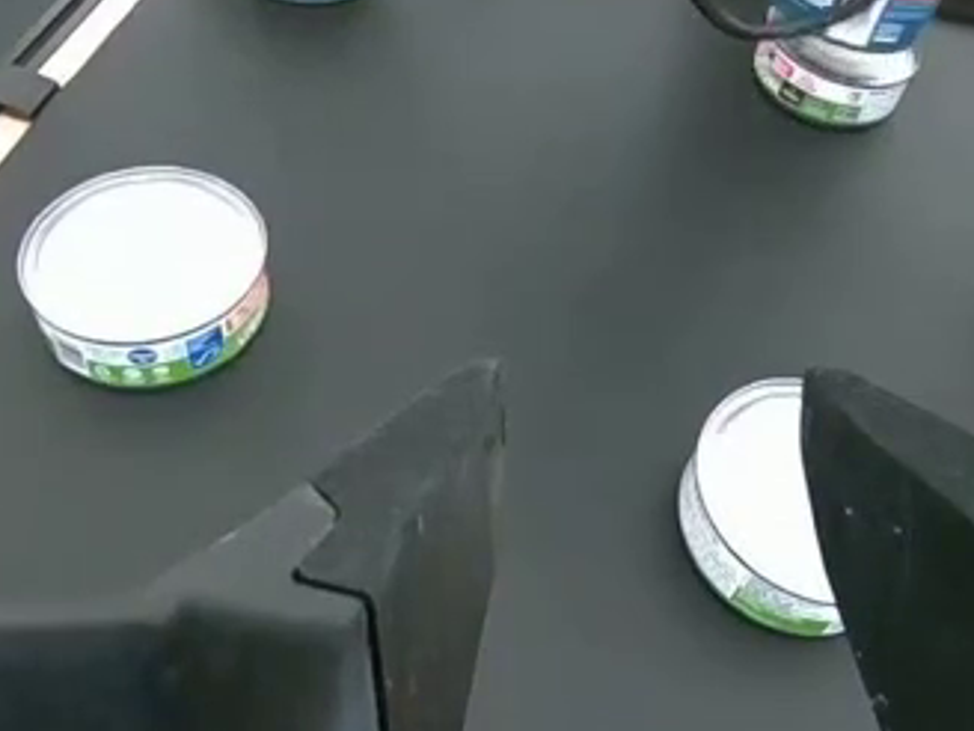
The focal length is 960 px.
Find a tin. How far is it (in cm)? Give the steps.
Location: (149, 245)
Edges: (19, 277), (265, 277)
Apparent size = 265 - 19 = 246 px
Physical size ≈ 8.4 cm
Depth = focal length * physical size / apparent size = 960 * 8.4 / 246 = 32.8 cm
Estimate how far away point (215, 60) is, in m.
0.477
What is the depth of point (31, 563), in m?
0.302
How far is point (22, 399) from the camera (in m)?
0.339
